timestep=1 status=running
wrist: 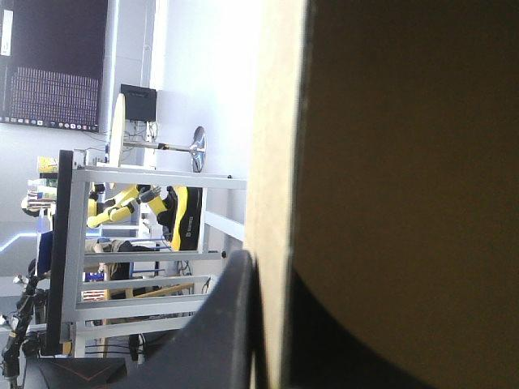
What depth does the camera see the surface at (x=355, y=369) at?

6.2 cm

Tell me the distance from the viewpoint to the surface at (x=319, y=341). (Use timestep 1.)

7.1 cm

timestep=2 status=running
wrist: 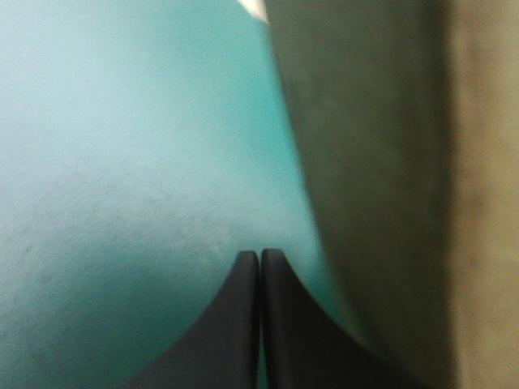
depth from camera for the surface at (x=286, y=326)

7.7 cm

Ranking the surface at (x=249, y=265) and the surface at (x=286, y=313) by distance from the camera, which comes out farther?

the surface at (x=249, y=265)

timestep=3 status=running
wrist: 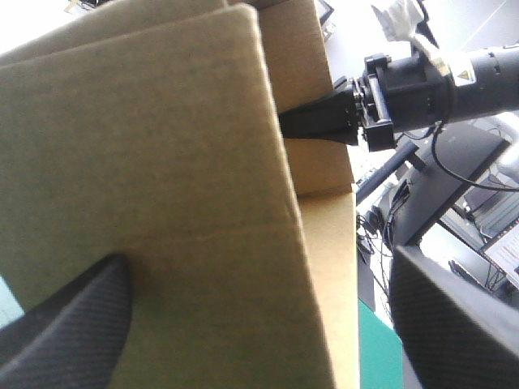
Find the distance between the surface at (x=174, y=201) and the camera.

10.7 cm

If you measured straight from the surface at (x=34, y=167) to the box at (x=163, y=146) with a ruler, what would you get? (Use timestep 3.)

3.9 cm

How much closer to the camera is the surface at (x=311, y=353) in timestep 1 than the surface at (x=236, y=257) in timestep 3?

4.1 cm

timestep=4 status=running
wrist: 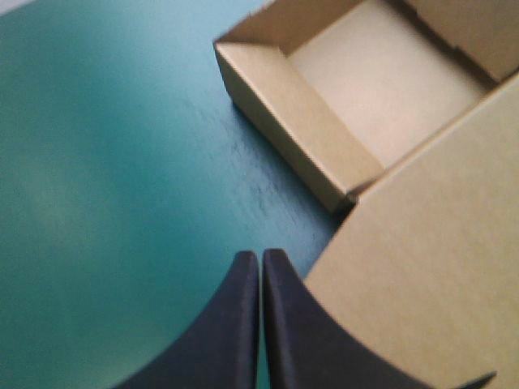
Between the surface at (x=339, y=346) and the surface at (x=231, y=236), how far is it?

32.4 cm

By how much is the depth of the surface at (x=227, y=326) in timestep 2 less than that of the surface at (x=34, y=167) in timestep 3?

3.5 cm

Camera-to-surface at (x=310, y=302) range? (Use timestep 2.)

8.6 cm

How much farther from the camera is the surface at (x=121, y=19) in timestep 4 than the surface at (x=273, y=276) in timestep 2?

37.5 cm

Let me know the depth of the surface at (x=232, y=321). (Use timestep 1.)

7.9 cm

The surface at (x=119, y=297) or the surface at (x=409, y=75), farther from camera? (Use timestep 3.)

the surface at (x=409, y=75)

